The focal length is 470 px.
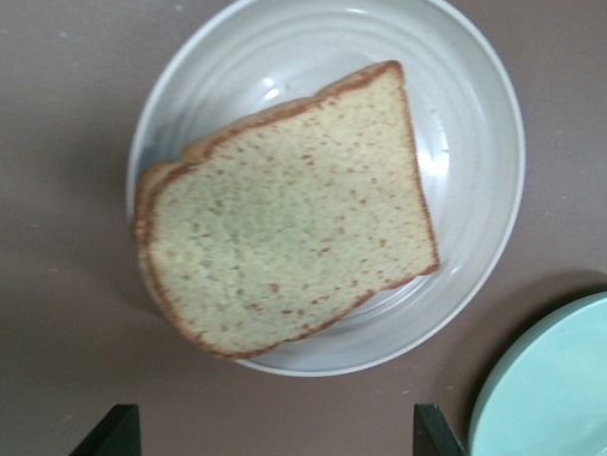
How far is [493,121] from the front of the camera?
249 millimetres

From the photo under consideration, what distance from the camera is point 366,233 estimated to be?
0.241 m

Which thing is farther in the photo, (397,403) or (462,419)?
(462,419)

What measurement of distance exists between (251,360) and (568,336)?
0.776 ft

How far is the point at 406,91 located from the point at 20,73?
0.564ft

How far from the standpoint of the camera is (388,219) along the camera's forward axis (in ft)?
0.792

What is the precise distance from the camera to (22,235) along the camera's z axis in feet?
0.719

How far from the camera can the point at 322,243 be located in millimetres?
232

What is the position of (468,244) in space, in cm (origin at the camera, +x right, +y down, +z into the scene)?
(9.7, 1.0, 27.2)

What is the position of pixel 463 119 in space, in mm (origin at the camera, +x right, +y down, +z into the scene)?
(87, -59, 252)

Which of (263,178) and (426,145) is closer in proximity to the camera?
(263,178)

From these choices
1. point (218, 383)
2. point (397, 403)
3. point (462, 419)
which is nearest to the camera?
point (218, 383)

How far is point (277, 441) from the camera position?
29.9 centimetres

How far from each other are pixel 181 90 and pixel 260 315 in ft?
0.362

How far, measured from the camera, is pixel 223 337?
0.223m

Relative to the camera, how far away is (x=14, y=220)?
0.216m

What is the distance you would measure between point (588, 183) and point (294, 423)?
24.6cm

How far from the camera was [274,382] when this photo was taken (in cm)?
28.3

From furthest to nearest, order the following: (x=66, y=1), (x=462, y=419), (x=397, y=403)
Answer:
(x=462, y=419)
(x=397, y=403)
(x=66, y=1)

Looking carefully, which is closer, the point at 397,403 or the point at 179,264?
the point at 179,264

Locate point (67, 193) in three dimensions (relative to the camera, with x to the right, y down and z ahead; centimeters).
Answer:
(-11.1, -1.6, 21.9)

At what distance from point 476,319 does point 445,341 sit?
0.084ft
